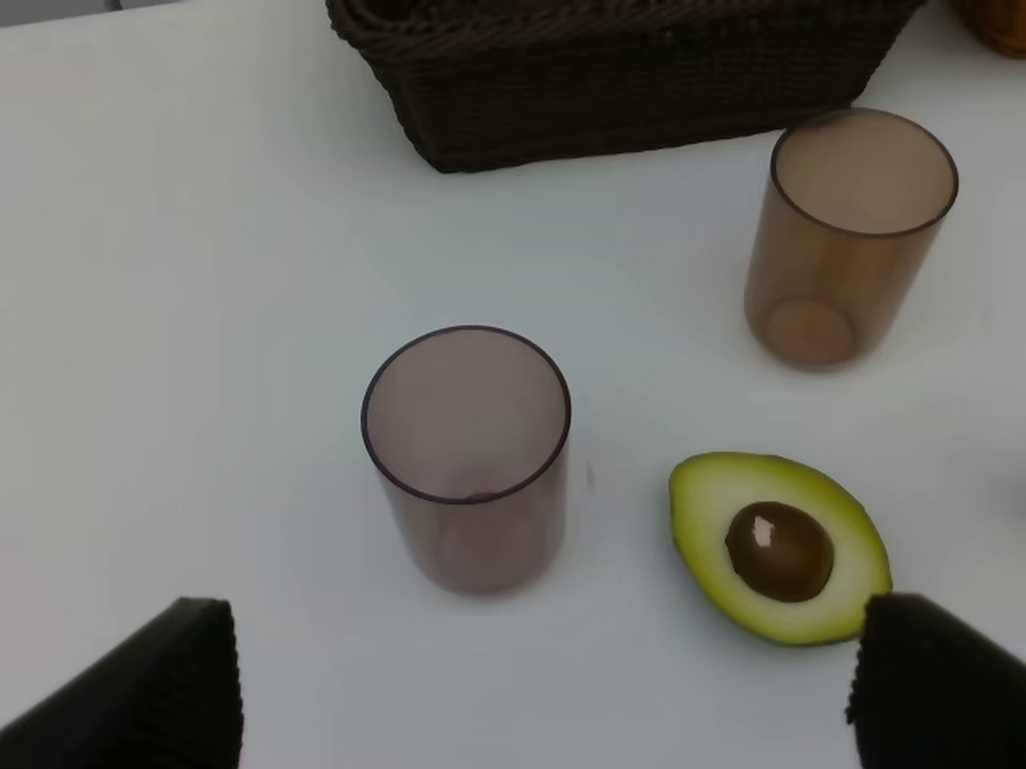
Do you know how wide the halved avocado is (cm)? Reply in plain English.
It measures about 7.4 centimetres.

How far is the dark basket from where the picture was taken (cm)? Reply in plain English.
Close to 47.9 centimetres.

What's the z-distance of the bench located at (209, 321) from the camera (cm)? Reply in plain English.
I'd estimate 48.1 centimetres.

